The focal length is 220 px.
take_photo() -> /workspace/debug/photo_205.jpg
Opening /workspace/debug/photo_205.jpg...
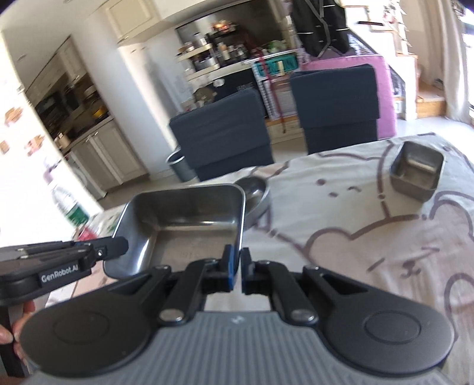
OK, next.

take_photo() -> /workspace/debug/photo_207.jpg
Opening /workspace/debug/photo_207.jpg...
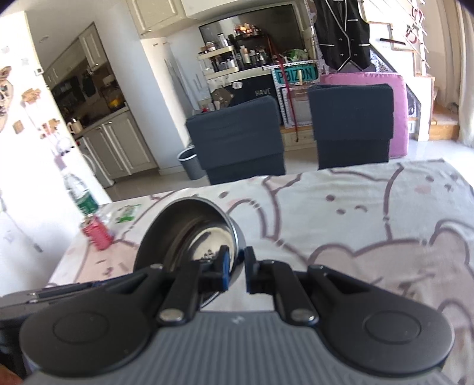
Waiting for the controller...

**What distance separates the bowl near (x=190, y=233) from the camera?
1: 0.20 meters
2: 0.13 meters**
1

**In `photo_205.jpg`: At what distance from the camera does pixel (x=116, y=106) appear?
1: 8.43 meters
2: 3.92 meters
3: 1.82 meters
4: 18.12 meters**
3

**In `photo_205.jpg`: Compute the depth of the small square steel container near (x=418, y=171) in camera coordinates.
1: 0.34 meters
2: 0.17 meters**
1

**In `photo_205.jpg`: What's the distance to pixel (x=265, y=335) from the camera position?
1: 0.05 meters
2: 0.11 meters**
1

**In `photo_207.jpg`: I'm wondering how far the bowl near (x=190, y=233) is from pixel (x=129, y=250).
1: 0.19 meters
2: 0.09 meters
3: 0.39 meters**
3

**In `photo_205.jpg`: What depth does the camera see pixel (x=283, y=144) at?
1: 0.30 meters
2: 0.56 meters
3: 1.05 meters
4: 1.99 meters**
4

